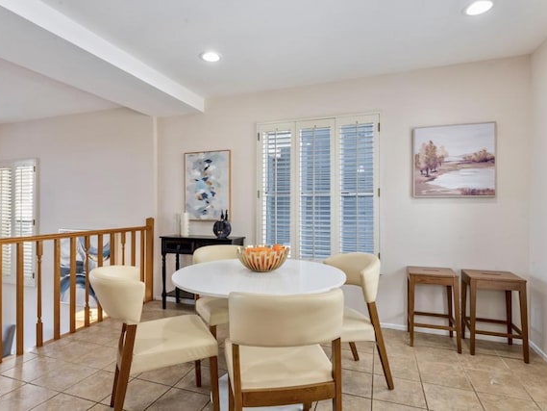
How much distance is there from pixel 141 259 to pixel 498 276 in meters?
3.65

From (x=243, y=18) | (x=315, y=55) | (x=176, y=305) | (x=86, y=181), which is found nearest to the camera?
(x=243, y=18)

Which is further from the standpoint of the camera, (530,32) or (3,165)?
(3,165)

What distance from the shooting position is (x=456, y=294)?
101 inches

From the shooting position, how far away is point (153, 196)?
3958 mm

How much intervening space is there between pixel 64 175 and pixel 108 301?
12.4ft

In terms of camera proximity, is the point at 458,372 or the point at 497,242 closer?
the point at 458,372

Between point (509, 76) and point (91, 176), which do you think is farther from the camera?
point (91, 176)

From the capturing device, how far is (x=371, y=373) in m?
2.25

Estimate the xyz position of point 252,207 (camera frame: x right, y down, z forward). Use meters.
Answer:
(-0.25, 0.02, 3.58)

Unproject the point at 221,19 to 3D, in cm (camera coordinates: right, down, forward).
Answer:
(-37, -130, 217)

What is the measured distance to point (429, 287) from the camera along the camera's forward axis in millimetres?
2988

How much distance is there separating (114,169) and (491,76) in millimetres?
4364

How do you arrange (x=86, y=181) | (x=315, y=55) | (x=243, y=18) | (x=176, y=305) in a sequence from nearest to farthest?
(x=243, y=18), (x=315, y=55), (x=176, y=305), (x=86, y=181)

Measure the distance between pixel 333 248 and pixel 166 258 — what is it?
209cm

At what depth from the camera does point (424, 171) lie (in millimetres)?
2969

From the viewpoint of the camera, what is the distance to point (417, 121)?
301 cm

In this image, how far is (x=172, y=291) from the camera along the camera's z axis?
3.85m

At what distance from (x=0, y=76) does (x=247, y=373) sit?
380 centimetres

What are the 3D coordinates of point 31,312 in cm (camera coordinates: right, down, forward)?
(-371, 163, 465)

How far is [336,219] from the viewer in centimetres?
321

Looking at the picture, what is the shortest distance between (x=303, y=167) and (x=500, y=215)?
72.2 inches

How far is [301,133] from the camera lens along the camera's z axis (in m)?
3.36
